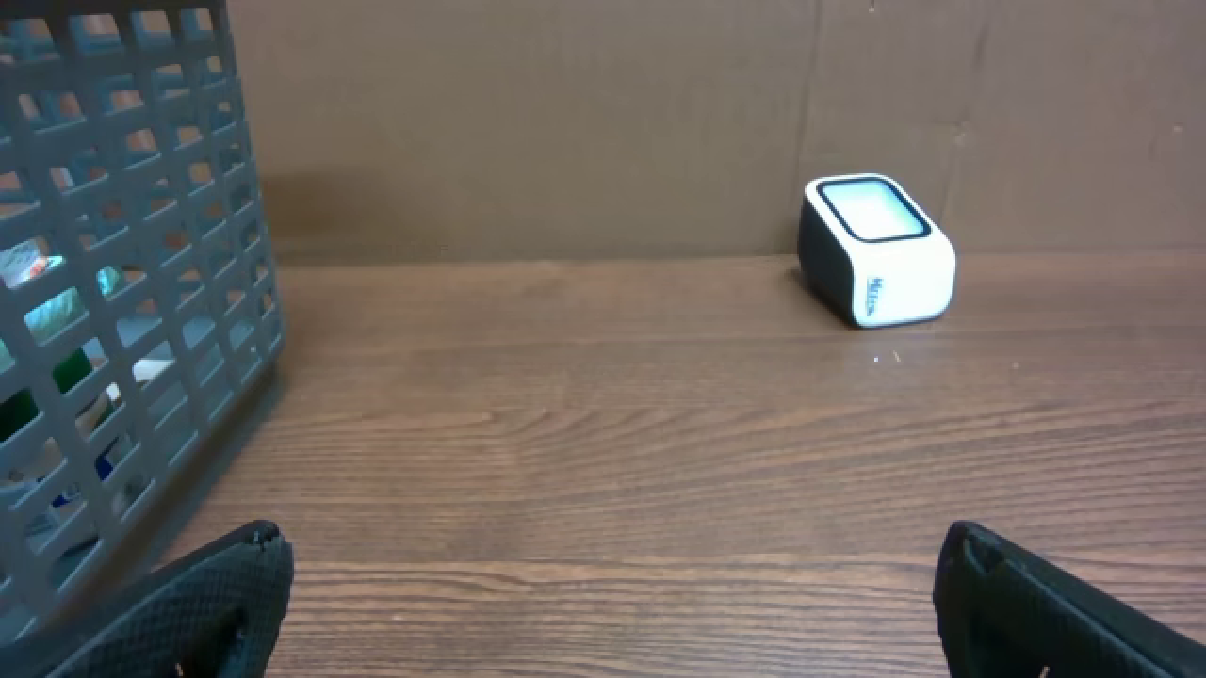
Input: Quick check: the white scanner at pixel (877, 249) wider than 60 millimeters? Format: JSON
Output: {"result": true}
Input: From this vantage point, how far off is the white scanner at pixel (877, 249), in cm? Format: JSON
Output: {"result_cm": 46.5}
